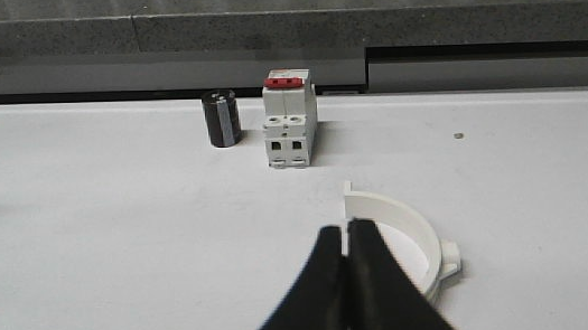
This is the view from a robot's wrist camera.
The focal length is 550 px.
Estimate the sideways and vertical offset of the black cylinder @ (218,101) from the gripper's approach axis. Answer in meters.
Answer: 0.114 left and 0.088 down
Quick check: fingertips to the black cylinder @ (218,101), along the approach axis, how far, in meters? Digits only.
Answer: 0.362
